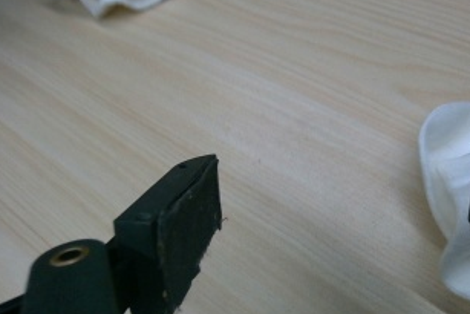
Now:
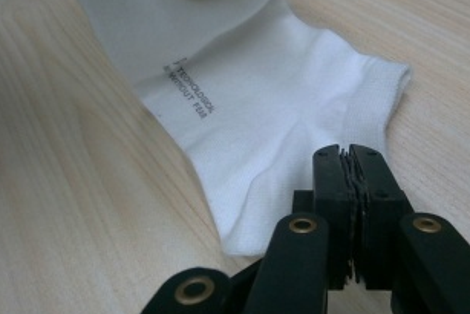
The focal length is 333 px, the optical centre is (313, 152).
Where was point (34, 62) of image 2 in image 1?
out of view
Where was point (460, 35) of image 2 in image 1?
[246, 72]
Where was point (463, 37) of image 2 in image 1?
[248, 73]
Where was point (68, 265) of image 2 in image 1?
out of view
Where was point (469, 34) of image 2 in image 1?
[252, 70]
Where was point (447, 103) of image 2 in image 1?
[233, 122]
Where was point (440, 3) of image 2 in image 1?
[235, 50]
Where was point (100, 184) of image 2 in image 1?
out of view
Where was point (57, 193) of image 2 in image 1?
out of view
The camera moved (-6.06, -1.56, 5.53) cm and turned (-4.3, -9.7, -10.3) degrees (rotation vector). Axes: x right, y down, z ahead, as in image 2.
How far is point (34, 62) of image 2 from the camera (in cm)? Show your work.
Match in image 1: out of view, so can't triangulate
Depth by eye ≈ 16.7 cm
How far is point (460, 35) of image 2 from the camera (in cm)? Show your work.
Match in image 1: (246, 72)
Lens distortion: small
Without the rotation = (246, 72) rotated by (4.3, 9.7, 10.3) degrees = (320, 41)
Parallax in x = 320 − 460 = -140 px
Pixels from centre = 320 − 313 = 7 px
Depth = (focal length × move right − pixels from centre × move ahead) ÷ parallax = (333 × (-6.06) − 7 × 5.53) ÷ (-140) = (-2017.98 − 38.71) ÷ (-140) = -2056.69 ÷ (-140) = 14.7 cm
